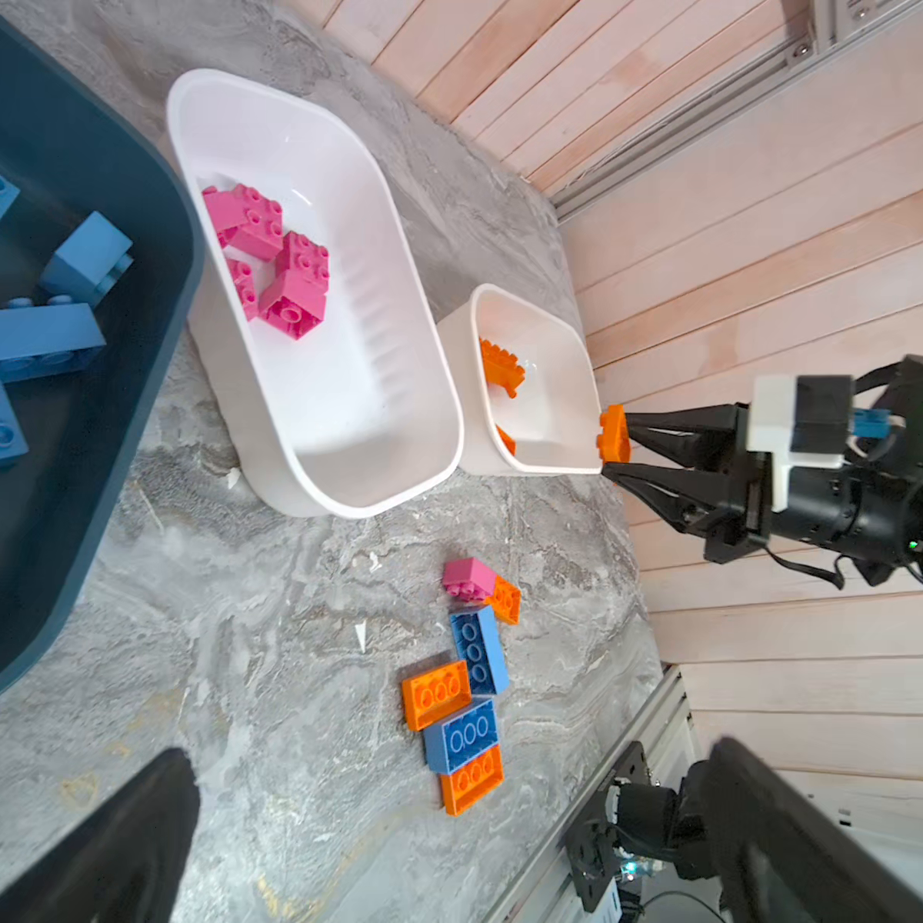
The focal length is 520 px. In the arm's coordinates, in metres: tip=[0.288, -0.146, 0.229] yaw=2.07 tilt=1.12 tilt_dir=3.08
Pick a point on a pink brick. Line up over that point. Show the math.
Pink brick: pixel (471, 578)
Spot straight below the gripper: (75, 740)
Gap right in the image: about 0.247 m
Gap up in the image: about 0.104 m
Image right, in the arm's axes = (cos(yaw), sin(yaw)) = (cos(2.07), sin(2.07)) = (-0.479, 0.878)
Image up, in the arm's axes = (-sin(yaw), cos(yaw)) = (-0.878, -0.479)
Move = gap right * image right + gap up * image up = 0.247 * (-0.479, 0.878) + 0.104 * (-0.878, -0.479) = (-0.210, 0.167) m
Target = tip + move = (0.288, -0.146) + (-0.210, 0.167) = (0.078, 0.021) m
Length of the move = sqrt((-0.210)^2 + 0.167^2) = 0.268 m
Lined up before moving (within 0.02 m)? 0.268 >= 0.02, so no
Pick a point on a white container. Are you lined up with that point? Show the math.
White container: pixel (342, 414)
Spot straight below the gripper: (75, 740)
Gap right in the image: about 0.122 m
Gap up in the image: about 0.200 m
Image right, in the arm's axes = (cos(yaw), sin(yaw)) = (cos(2.07), sin(2.07)) = (-0.479, 0.878)
Image up, in the arm's axes = (-sin(yaw), cos(yaw)) = (-0.878, -0.479)
Move = gap right * image right + gap up * image up = 0.122 * (-0.479, 0.878) + 0.200 * (-0.878, -0.479) = (-0.234, 0.011) m
Target = tip + move = (0.288, -0.146) + (-0.234, 0.011) = (0.054, -0.135) m
Length of the move = sqrt((-0.234)^2 + 0.011^2) = 0.234 m
Lined up (within 0.02 m)? 0.234 >= 0.02, so no
